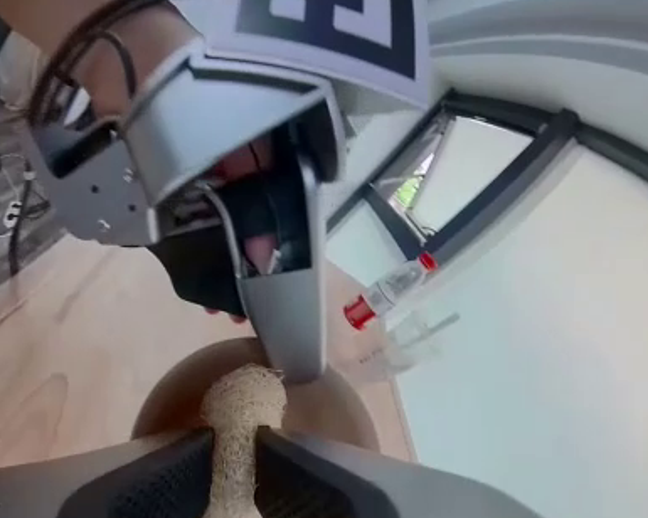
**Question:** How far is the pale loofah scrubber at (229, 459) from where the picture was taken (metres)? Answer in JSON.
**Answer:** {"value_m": 0.067}

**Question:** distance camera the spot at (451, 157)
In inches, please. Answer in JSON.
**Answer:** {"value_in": 59.1}

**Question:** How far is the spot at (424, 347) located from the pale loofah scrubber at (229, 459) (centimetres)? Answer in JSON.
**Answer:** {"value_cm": 36.1}

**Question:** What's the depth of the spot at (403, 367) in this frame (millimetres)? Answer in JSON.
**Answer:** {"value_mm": 388}

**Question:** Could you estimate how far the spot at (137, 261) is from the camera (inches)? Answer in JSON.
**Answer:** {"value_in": 10.3}

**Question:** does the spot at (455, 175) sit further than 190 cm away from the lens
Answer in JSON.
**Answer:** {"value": false}

